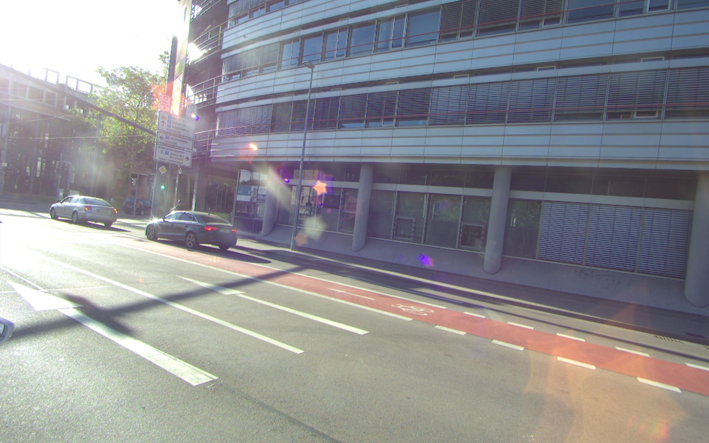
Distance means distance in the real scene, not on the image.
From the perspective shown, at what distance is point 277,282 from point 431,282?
5.64 metres

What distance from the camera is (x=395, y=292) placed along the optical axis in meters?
10.2

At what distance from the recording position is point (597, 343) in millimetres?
7216

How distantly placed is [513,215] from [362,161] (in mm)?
6718

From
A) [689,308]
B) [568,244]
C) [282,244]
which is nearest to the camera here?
[689,308]

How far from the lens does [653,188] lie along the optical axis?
12.3 metres

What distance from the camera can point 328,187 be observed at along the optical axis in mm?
18612

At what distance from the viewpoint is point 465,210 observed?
15.4 meters

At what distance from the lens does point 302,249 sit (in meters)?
18.4

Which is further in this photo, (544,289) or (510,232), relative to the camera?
(510,232)

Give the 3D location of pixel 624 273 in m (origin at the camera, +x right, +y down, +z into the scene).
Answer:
(9.09, 1.36, 12.34)

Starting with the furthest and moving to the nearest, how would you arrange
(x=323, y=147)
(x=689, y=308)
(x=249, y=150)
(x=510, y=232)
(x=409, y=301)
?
(x=249, y=150) → (x=323, y=147) → (x=510, y=232) → (x=689, y=308) → (x=409, y=301)

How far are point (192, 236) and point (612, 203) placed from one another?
15.2 metres

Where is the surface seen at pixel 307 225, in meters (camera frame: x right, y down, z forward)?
(-3.13, -0.39, 23.25)

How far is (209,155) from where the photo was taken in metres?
25.3

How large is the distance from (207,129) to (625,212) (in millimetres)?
25505

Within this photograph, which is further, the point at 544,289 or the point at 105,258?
the point at 544,289

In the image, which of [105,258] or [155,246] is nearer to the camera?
[105,258]

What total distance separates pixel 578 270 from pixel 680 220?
10.9 ft

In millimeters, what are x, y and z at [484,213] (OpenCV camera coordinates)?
(5281, -703, 14999)

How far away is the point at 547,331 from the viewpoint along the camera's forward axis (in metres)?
7.74

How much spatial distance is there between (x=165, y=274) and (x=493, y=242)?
36.1 ft

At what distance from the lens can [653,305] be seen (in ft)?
37.2
